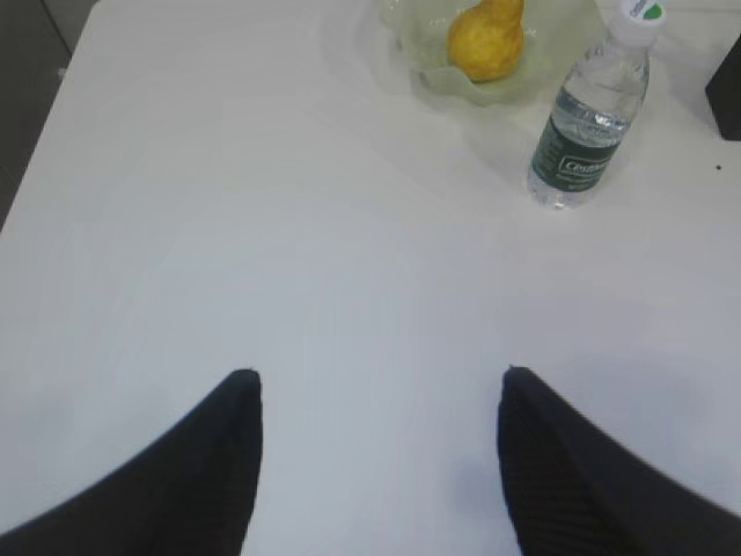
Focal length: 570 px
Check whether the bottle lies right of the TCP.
yes

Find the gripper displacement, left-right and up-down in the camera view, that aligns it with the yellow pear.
Move the gripper 9.1 cm right and 7.5 cm up.

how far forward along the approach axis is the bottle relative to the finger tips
28.3 cm or so.

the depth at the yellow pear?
Its depth is about 48.3 cm.

